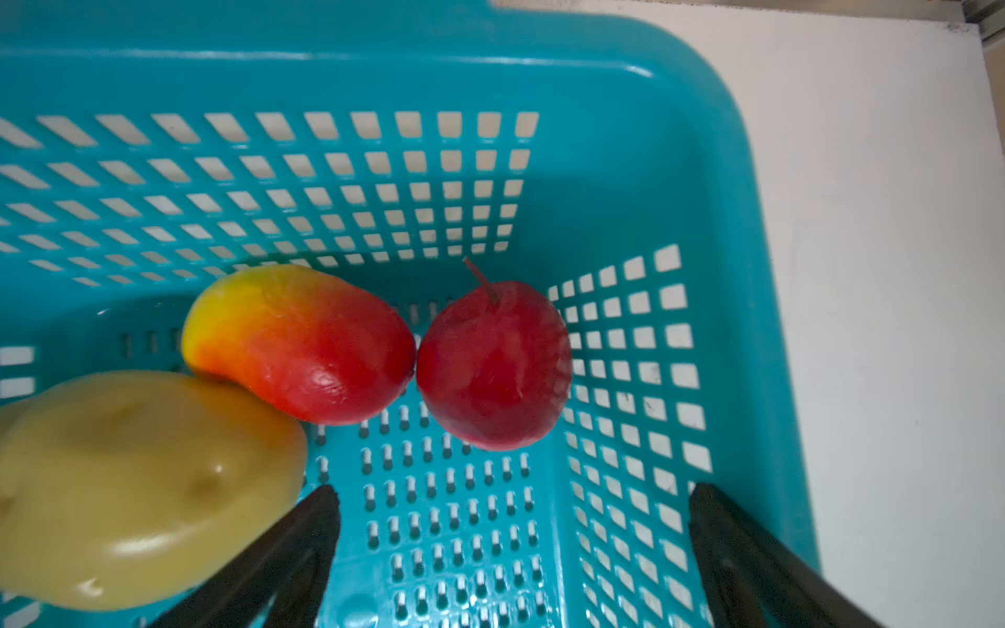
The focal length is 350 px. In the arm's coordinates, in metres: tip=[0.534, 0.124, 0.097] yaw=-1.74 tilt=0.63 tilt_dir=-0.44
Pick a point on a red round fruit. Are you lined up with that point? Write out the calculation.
Red round fruit: pixel (492, 364)
Where the gripper would land if lowered vertically: (480, 439)
Error right in the picture ≈ -0.002 m
Error up in the picture ≈ 0.035 m
Picture right, in the arm's axes = (cos(yaw), sin(yaw)) = (cos(-1.74), sin(-1.74)) = (-0.168, -0.986)
Picture up, in the arm's axes = (-sin(yaw), cos(yaw)) = (0.986, -0.168)
Move = error right × picture right + error up × picture up = -0.002 × (-0.168, -0.986) + 0.035 × (0.986, -0.168) = (0.035, -0.004) m
Goal = tip + move = (0.534, 0.124) + (0.035, -0.004) = (0.569, 0.120) m
Distance to move = √(0.035² + (-0.004)²) = 0.035 m
Lined up (within 0.02 m)? 0.035 ≥ 0.02, so no
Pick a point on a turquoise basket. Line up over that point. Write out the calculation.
Turquoise basket: pixel (626, 109)
Where the gripper would land if lowered vertically: (480, 439)
Error right in the picture ≈ 0.023 m
Error up in the picture ≈ 0.094 m
Picture right, in the arm's axes = (cos(yaw), sin(yaw)) = (cos(-1.74), sin(-1.74)) = (-0.168, -0.986)
Picture up, in the arm's axes = (-sin(yaw), cos(yaw)) = (0.986, -0.168)
Move = error right × picture right + error up × picture up = 0.023 × (-0.168, -0.986) + 0.094 × (0.986, -0.168) = (0.089, -0.038) m
Goal = tip + move = (0.534, 0.124) + (0.089, -0.038) = (0.623, 0.086) m
Distance to move = √(0.089² + (-0.038)²) = 0.097 m
Lined up already (within 0.02 m)? 0.097 ≥ 0.02, so no
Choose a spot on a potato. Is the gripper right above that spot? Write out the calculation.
Potato: pixel (136, 484)
Where the gripper would land if lowered vertically: (480, 439)
Error right in the picture ≈ -0.108 m
Error up in the picture ≈ 0.003 m
Picture right, in the arm's axes = (cos(yaw), sin(yaw)) = (cos(-1.74), sin(-1.74)) = (-0.168, -0.986)
Picture up, in the arm's axes = (-sin(yaw), cos(yaw)) = (0.986, -0.168)
Move = error right × picture right + error up × picture up = -0.108 × (-0.168, -0.986) + 0.003 × (0.986, -0.168) = (0.021, 0.106) m
Goal = tip + move = (0.534, 0.124) + (0.021, 0.106) = (0.555, 0.230) m
Distance to move = √(0.021² + 0.106²) = 0.108 m
Lined up (within 0.02 m)? 0.108 ≥ 0.02, so no
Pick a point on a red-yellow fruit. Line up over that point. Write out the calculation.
Red-yellow fruit: pixel (299, 343)
Where the gripper would land if lowered vertically: (480, 439)
Error right in the picture ≈ -0.068 m
Error up in the picture ≈ 0.042 m
Picture right, in the arm's axes = (cos(yaw), sin(yaw)) = (cos(-1.74), sin(-1.74)) = (-0.168, -0.986)
Picture up, in the arm's axes = (-sin(yaw), cos(yaw)) = (0.986, -0.168)
Move = error right × picture right + error up × picture up = -0.068 × (-0.168, -0.986) + 0.042 × (0.986, -0.168) = (0.053, 0.060) m
Goal = tip + move = (0.534, 0.124) + (0.053, 0.060) = (0.587, 0.184) m
Distance to move = √(0.053² + 0.060²) = 0.080 m
Lined up already (within 0.02 m)? 0.080 ≥ 0.02, so no
